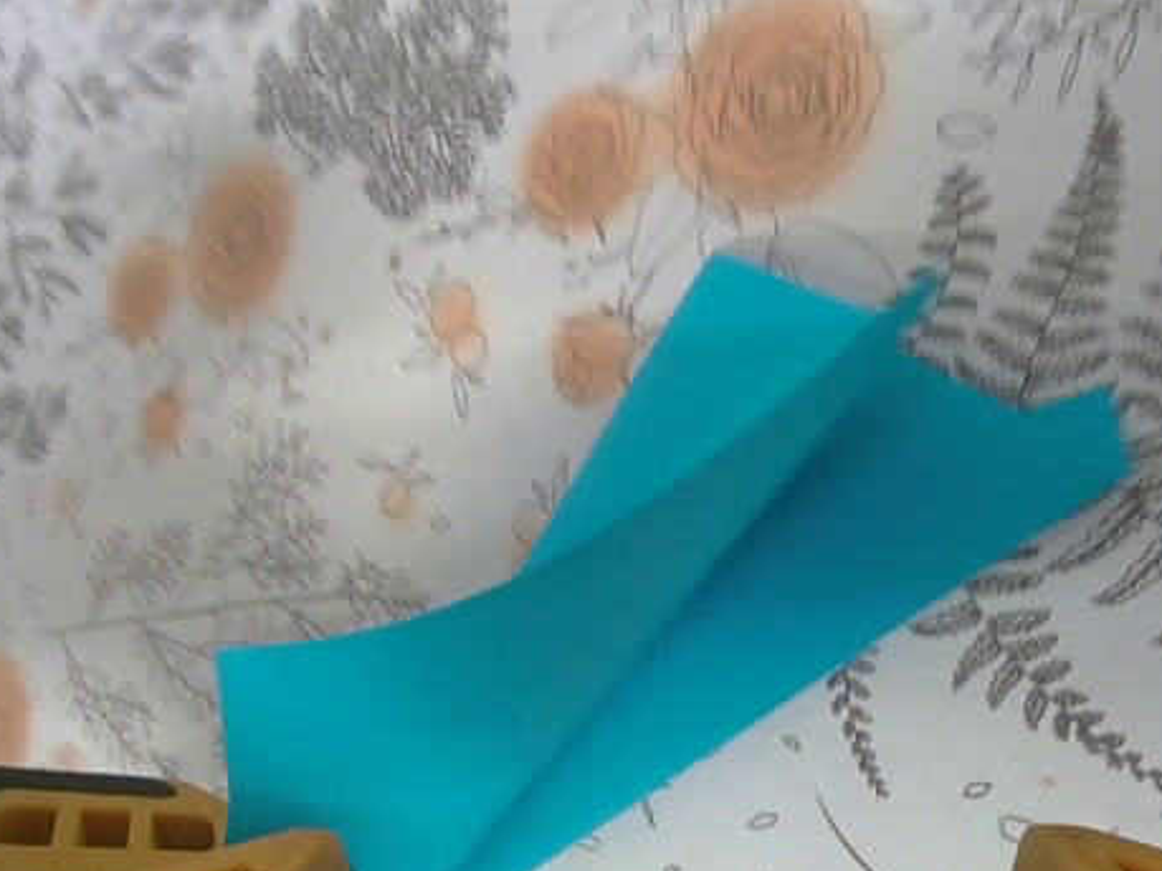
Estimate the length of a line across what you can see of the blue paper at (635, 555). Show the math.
Physical size ≈ 13.1 cm
Edges: (229, 824), (924, 366)
Size in the image = √((924 - 229)² + (824 - 366)²) = 832 px
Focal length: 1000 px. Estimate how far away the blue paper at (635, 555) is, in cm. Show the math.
Depth = focal length · physical size / size in the image = 1000 · 13.1 / 832 = 15.7 cm
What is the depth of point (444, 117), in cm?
21.6
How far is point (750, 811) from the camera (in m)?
0.172
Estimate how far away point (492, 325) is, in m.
0.206
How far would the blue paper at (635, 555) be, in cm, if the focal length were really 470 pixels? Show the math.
Depth = focal length · physical size / size in the image = 470 · 13.1 / 832 = 7.4 cm
